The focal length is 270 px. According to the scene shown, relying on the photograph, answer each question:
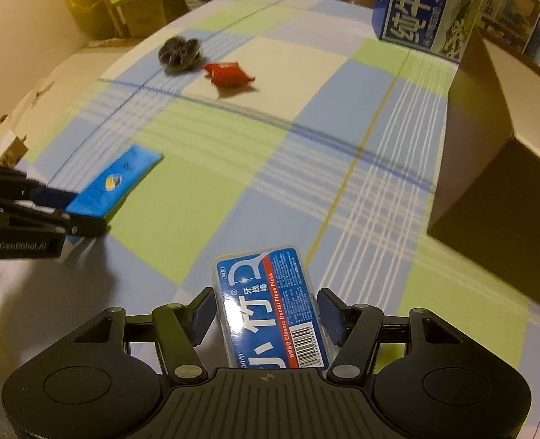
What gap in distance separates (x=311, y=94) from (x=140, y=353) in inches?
11.49

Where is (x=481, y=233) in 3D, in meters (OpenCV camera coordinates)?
(0.154, 0.008, 0.153)

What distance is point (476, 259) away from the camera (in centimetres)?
17.6

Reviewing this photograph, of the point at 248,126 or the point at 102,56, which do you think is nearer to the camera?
the point at 248,126

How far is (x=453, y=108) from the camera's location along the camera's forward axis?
9.25 inches

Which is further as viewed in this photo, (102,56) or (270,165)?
(102,56)

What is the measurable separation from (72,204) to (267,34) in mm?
359

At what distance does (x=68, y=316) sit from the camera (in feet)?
0.551

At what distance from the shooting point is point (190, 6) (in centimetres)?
81.7

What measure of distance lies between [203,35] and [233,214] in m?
0.348

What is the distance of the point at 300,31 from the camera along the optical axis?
355 mm

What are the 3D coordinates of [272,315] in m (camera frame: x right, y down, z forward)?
(0.001, 0.045, 0.122)

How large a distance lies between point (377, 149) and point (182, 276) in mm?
204

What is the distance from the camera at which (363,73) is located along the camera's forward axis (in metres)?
0.297

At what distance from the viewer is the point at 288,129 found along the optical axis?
0.250 metres

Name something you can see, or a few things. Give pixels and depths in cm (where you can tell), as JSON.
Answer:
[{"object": "blue milk carton", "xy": [416, 14]}, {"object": "brown box", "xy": [501, 153]}, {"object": "clear dental floss pick box", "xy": [273, 311]}, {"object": "scrunchie", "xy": [179, 53], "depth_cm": 28.2}]

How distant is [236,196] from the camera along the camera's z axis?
0.710 ft

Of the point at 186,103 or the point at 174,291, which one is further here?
the point at 186,103
